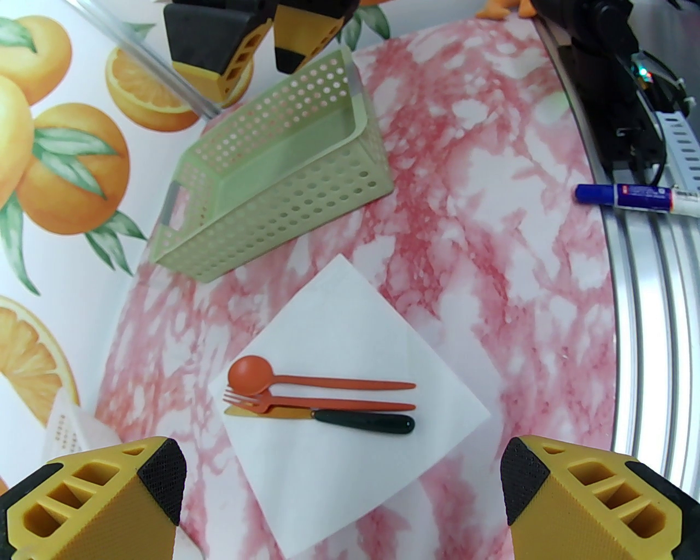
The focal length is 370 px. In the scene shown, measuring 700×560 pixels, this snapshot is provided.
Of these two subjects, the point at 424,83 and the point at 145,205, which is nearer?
the point at 424,83

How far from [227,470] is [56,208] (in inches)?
21.53

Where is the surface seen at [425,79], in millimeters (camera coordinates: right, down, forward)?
(105, -254, 402)

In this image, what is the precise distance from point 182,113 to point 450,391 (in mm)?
817

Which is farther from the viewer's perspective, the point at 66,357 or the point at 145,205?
the point at 145,205

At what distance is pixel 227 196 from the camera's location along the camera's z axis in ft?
1.68

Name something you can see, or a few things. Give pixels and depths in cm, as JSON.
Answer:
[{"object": "desk", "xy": [493, 219], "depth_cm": 27.5}, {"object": "utensils", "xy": [321, 402], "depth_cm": 27.8}, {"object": "napkin", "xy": [350, 327], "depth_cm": 30.3}]

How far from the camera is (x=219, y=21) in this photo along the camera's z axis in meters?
0.13

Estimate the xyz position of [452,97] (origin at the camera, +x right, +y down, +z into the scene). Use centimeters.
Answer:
(12.5, -20.7, 36.3)

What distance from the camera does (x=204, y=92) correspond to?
0.17 meters

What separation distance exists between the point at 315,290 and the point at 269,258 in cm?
8.7

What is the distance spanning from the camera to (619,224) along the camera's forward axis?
0.21 m

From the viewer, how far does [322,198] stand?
33.9 cm

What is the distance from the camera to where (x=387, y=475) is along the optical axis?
0.759 feet

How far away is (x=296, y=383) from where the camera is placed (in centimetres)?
30.2

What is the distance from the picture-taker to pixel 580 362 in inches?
7.68

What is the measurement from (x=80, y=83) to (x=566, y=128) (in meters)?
0.81
